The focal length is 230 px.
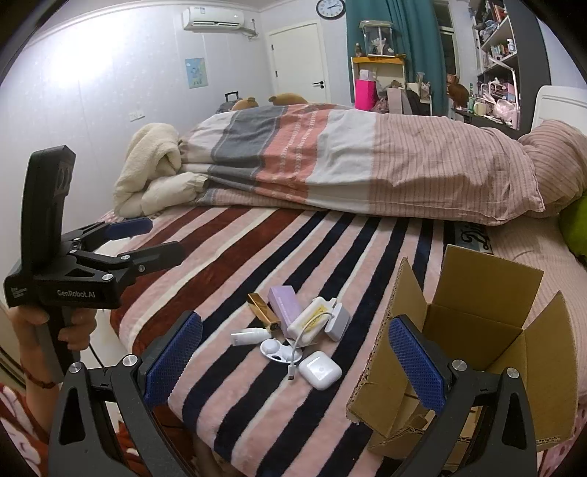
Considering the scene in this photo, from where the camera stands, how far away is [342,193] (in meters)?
0.524

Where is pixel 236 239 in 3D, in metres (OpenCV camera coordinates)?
(-0.134, -0.026, 0.532)

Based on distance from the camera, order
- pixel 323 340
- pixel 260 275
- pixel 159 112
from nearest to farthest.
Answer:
pixel 323 340 → pixel 260 275 → pixel 159 112

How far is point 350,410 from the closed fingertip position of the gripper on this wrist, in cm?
6.7

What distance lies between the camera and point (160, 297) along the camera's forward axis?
39.8cm

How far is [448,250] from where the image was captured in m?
0.189

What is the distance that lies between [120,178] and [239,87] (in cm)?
255.3

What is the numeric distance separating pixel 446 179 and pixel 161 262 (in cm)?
50.8

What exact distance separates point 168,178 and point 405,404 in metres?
0.874

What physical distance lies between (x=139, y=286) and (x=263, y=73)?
11.263 feet

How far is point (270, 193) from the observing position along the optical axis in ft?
2.002

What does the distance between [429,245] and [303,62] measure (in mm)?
3259

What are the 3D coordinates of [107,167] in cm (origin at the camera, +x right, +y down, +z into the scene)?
(-169.3, -75.9, 144.0)

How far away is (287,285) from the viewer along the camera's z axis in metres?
0.402

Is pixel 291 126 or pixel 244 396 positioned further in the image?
pixel 291 126

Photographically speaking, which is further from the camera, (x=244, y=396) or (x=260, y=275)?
(x=260, y=275)

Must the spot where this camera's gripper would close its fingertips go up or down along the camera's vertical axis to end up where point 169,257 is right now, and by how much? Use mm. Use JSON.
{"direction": "up", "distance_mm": 32}

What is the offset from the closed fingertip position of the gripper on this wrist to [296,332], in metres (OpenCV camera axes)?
(0.004, 0.068, 0.148)

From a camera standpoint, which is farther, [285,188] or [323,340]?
[285,188]

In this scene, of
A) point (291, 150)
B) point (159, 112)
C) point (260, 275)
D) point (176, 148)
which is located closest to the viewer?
point (260, 275)

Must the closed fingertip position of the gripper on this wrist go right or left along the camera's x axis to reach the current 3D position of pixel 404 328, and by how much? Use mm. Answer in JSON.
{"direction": "right", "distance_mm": 49}

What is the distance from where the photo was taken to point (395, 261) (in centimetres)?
41.9

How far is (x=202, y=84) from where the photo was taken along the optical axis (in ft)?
6.371

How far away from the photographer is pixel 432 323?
21.6cm

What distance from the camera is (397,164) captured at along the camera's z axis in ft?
1.486

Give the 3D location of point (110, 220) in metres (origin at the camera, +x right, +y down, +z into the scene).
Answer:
(-0.806, -0.132, 0.752)

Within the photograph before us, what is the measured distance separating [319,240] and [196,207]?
1.462 ft
